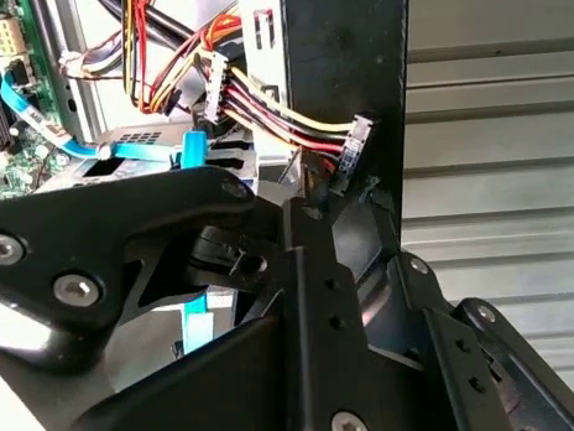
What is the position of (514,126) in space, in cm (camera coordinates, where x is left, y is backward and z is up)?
(-16.0, -34.2, 6.2)

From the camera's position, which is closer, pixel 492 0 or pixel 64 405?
pixel 64 405

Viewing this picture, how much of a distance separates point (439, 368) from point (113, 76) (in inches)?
11.63

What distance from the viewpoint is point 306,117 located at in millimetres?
159

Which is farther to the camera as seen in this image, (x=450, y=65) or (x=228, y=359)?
(x=450, y=65)

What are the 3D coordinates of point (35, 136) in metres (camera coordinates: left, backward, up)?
(0.168, -0.330, 0.052)

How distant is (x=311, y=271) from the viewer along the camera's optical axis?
97mm

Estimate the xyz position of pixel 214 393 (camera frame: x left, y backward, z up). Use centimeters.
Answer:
(1.0, -6.9, -2.5)

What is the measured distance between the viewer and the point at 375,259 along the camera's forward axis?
5.25 inches

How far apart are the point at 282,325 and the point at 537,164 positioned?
0.328 metres

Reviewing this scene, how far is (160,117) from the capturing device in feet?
1.094

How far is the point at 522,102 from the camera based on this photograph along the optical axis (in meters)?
0.334

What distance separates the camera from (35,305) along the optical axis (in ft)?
0.217

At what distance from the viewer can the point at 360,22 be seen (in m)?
0.147

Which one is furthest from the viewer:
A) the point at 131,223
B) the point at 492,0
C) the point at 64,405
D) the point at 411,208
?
the point at 411,208

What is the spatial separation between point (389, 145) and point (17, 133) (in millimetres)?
263

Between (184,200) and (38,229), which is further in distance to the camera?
(184,200)

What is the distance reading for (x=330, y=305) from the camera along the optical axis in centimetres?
9.0

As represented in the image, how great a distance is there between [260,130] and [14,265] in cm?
10.8

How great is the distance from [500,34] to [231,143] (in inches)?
7.43

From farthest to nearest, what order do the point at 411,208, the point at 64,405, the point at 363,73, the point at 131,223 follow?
the point at 411,208, the point at 363,73, the point at 131,223, the point at 64,405

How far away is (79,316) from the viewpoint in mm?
68

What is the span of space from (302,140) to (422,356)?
0.089 m
